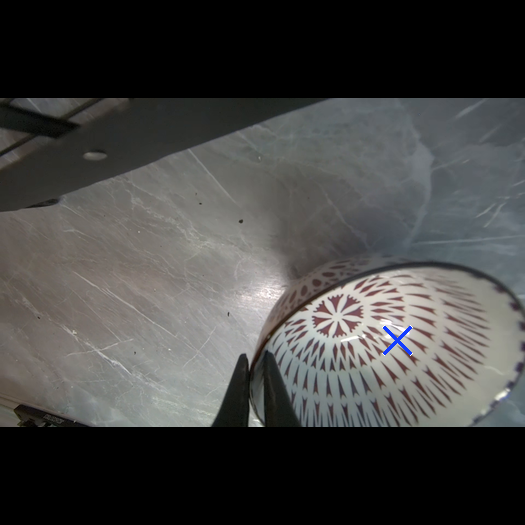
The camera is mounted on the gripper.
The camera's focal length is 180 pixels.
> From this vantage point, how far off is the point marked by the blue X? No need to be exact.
0.12 m
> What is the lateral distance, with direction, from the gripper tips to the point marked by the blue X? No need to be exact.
right 0.09 m
